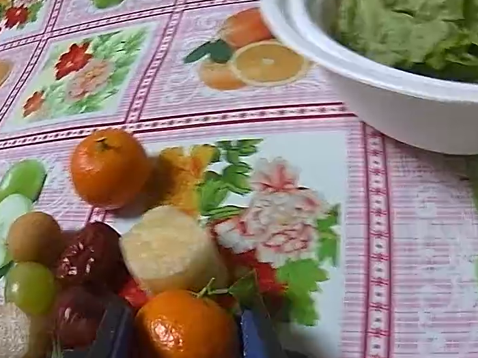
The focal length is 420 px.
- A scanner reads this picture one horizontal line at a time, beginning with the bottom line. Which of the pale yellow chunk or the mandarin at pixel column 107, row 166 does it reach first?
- the pale yellow chunk
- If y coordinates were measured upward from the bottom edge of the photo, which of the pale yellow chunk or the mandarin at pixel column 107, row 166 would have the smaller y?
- the pale yellow chunk
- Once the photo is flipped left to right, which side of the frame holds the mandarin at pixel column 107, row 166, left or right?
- right
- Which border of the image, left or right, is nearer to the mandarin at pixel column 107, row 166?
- left
